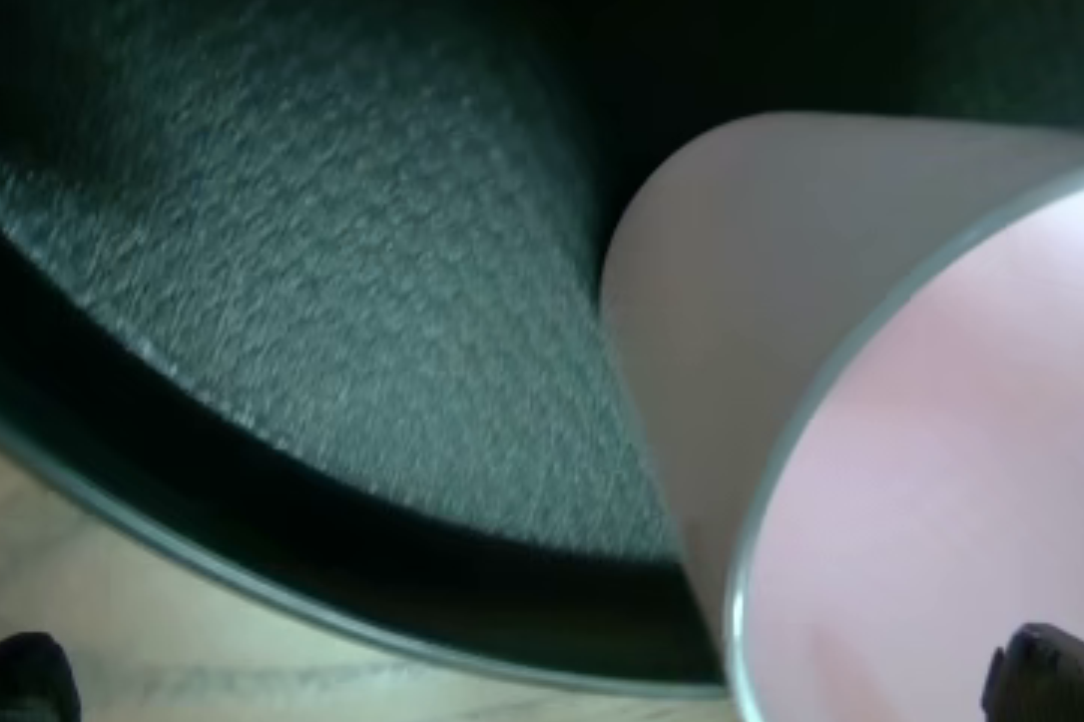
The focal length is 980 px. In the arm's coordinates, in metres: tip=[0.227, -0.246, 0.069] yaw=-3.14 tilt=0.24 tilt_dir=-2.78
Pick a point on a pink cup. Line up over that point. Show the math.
Pink cup: pixel (1037, 361)
Where the gripper would land: (428, 377)
Offset right in the picture ~ 0.081 m
Offset up in the picture ~ 0.014 m
Picture right, in the arm's axes = (cos(yaw), sin(yaw)) = (cos(-3.14), sin(-3.14)) = (-1.000, -0.002)
Picture up, in the arm's axes = (-sin(yaw), cos(yaw)) = (0.002, -1.000)
Move = offset right * picture right + offset up * picture up = 0.081 * (-1.000, -0.002) + 0.014 * (0.002, -1.000) = (-0.081, -0.014) m
New position = tip + move = (0.227, -0.246) + (-0.081, -0.014) = (0.146, -0.260) m
Distance to move = sqrt((-0.081)**2 + (-0.014)**2) = 0.082 m
Already lined up (within 0.02 m)? 0.082 >= 0.02, so no
